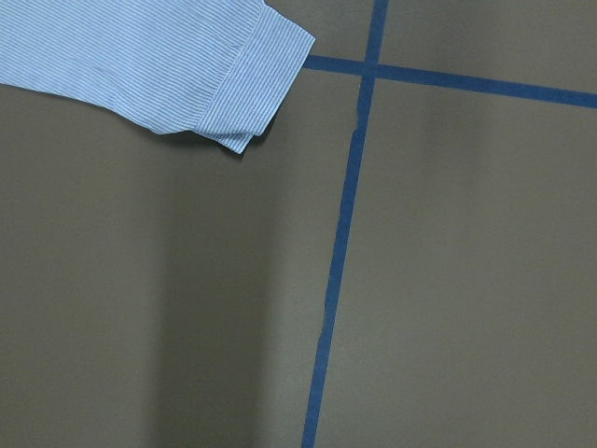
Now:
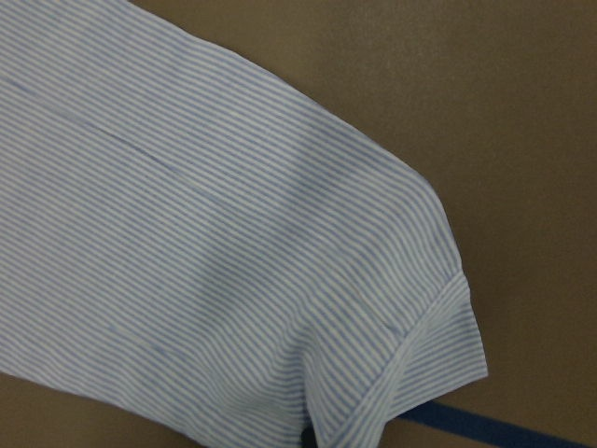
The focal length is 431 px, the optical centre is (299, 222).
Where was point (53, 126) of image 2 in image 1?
out of view
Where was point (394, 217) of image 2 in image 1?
out of view
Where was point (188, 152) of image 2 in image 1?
out of view
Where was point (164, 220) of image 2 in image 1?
out of view
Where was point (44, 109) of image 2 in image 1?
out of view
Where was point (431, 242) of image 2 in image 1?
out of view
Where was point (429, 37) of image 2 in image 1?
out of view
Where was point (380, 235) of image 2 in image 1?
out of view
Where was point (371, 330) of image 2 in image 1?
out of view
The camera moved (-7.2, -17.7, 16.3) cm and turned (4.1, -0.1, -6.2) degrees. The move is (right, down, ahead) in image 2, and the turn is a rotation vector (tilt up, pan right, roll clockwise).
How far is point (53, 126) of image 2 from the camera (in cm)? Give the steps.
Same point in image 1: out of view, so can't triangulate
Estimated depth ≈ 17.2 cm
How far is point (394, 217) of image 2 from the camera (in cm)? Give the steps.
Same point in image 1: out of view, so can't triangulate
Estimated depth ≈ 15.7 cm
